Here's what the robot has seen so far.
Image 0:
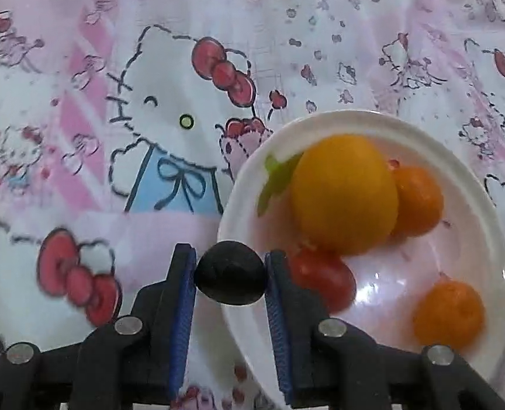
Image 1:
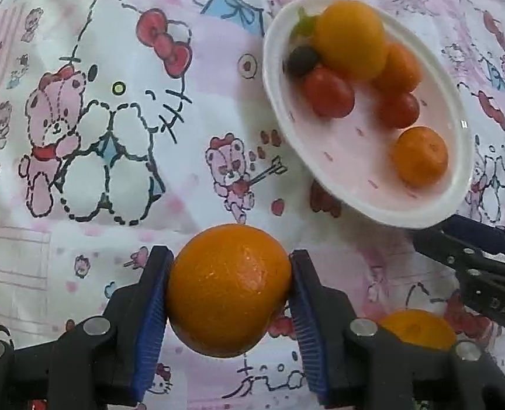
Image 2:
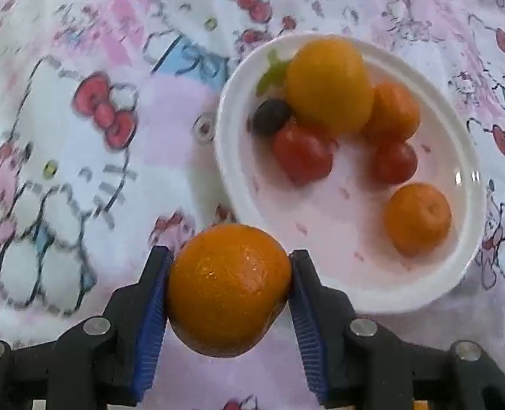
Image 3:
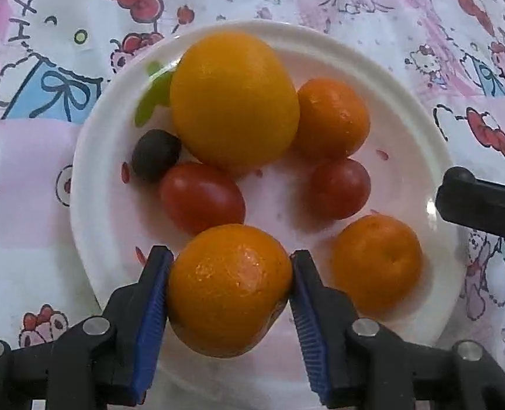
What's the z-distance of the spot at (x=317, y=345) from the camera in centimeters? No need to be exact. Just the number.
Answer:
8
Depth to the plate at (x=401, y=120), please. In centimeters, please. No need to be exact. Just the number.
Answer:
20
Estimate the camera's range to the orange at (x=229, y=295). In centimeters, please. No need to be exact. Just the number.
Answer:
10
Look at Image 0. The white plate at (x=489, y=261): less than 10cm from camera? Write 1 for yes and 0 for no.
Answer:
0
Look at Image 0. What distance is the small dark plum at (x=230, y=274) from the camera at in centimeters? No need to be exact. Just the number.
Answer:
11
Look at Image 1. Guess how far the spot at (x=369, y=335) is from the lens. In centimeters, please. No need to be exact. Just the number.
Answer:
8
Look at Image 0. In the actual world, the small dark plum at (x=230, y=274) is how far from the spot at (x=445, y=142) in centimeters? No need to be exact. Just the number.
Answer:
22
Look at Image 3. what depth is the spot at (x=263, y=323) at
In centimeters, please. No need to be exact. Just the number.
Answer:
10
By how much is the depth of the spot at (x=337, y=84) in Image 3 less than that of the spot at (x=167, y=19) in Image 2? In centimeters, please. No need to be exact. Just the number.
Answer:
5
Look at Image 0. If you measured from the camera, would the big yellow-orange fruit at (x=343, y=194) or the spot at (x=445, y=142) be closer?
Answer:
big yellow-orange fruit at (x=343, y=194)
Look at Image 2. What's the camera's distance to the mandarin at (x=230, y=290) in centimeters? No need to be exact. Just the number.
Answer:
10
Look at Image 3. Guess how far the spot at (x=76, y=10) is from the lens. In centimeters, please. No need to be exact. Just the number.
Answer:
17
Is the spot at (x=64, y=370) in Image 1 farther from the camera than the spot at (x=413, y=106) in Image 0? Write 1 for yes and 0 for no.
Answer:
0
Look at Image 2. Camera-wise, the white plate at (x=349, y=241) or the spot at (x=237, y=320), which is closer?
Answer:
spot at (x=237, y=320)
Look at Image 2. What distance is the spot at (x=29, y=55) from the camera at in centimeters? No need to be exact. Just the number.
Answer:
17
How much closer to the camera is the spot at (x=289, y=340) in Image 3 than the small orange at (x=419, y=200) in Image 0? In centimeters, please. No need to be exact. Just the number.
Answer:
4
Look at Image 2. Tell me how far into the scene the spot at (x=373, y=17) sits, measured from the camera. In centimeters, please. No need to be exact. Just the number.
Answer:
28
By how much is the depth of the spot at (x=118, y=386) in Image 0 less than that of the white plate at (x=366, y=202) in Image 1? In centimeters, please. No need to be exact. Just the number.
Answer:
17
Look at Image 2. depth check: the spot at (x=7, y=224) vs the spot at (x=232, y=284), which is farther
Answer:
spot at (x=7, y=224)
